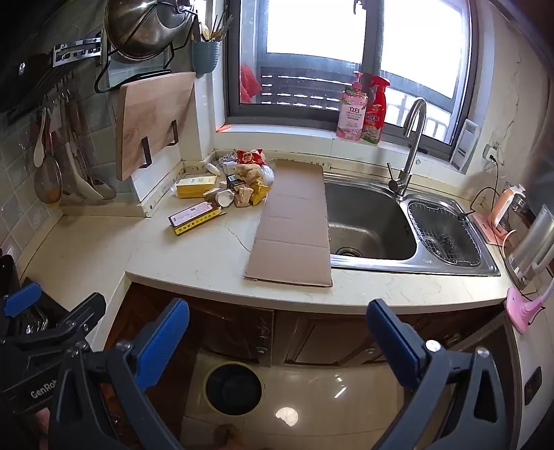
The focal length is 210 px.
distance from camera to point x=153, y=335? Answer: About 2.9 inches
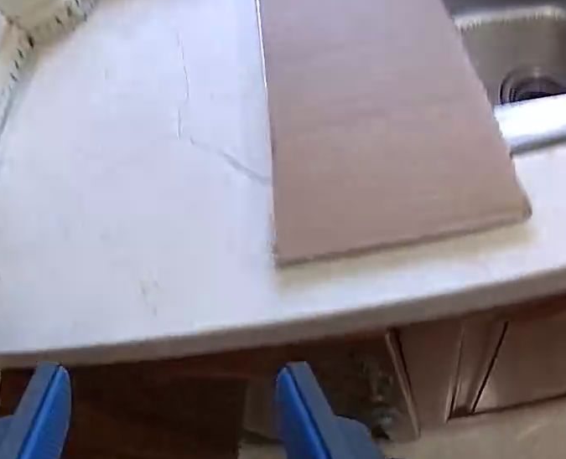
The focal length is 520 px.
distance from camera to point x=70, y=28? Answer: About 23.1 inches
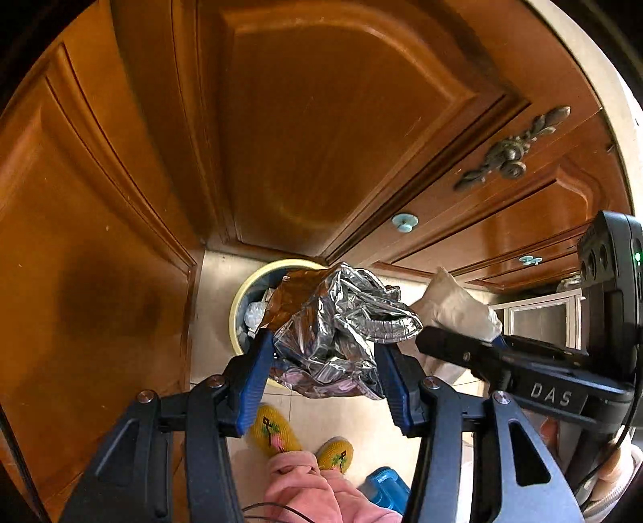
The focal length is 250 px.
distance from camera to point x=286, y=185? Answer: About 11.7 inches
